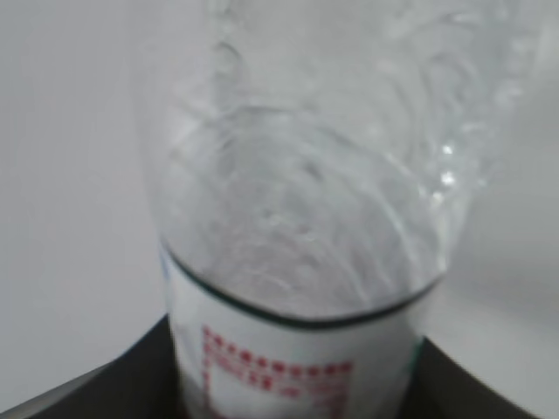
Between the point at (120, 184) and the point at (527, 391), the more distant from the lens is the point at (120, 184).
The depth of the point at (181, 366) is 0.09 meters.
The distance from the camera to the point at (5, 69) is 0.26 meters.
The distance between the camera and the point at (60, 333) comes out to 0.27 meters.
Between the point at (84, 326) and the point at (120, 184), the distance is 0.09 meters.
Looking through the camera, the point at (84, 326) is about 0.28 meters away.
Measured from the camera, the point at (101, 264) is 0.28 meters away.
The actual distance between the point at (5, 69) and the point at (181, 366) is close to 0.25 meters.
